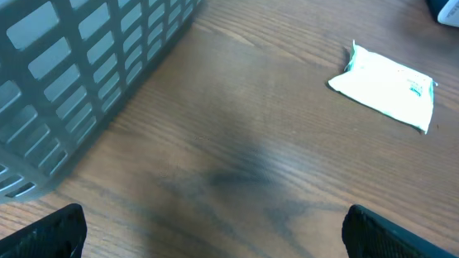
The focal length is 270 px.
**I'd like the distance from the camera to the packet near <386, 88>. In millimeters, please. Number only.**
326

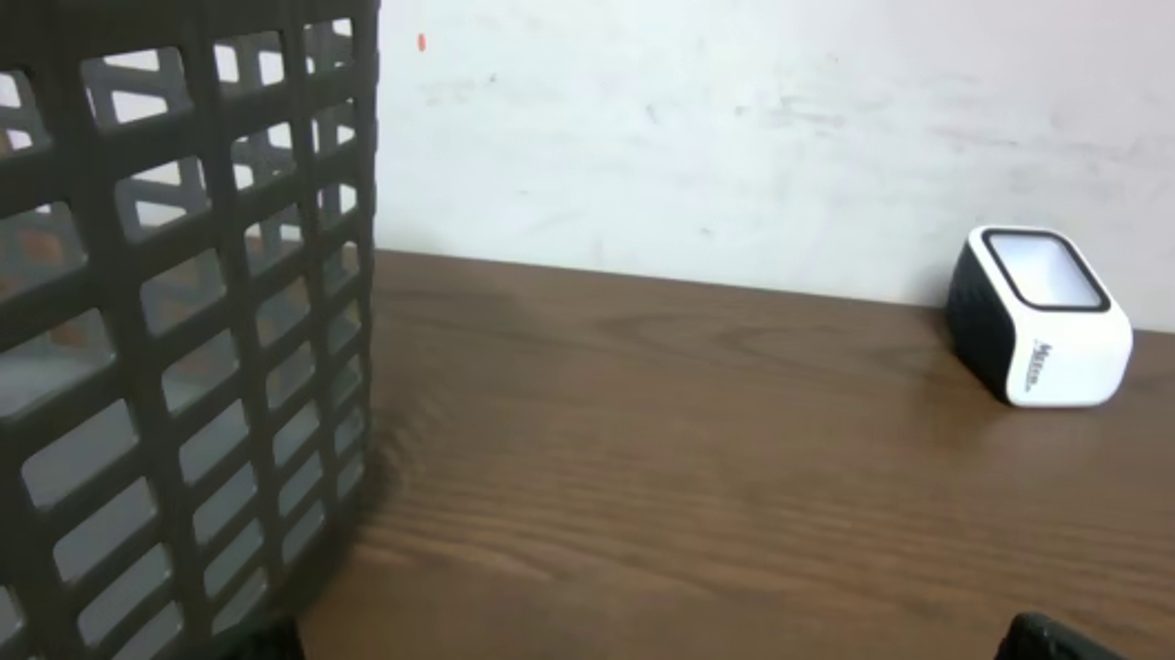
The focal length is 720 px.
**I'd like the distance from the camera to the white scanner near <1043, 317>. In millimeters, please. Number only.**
457

